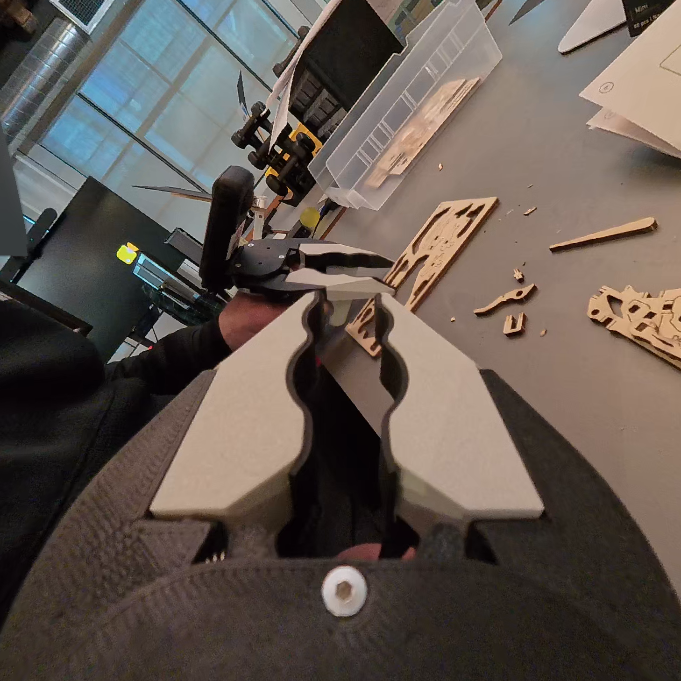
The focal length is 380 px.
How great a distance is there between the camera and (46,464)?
233 mm

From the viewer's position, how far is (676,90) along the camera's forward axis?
176mm

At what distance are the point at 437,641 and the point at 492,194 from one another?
34.4cm

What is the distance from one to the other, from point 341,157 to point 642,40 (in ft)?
1.183

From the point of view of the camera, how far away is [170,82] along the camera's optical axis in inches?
172.26

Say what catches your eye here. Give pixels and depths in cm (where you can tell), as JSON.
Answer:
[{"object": "pointed stick", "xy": [605, 233], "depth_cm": 19.7}, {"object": "sheet", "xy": [440, 242], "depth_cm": 33.8}, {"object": "clear plastic bin", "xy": [411, 110]}, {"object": "small notched block", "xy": [514, 323], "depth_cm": 21.6}]

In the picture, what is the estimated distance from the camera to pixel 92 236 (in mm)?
3282

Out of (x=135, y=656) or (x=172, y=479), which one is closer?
(x=135, y=656)

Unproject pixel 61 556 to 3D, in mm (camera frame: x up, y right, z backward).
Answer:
(-32, -42, -58)

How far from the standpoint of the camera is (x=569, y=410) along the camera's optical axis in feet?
0.539

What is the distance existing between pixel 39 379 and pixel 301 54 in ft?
2.222

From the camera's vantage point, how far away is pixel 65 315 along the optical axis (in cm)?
73.6

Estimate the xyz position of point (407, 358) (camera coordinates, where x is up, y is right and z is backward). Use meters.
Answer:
(-0.004, 0.018, -0.098)

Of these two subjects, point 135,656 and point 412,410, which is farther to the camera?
point 412,410

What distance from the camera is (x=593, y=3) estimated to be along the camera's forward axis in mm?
366

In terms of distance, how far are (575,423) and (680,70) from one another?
18.2 cm

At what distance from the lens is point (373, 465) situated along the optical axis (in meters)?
0.256
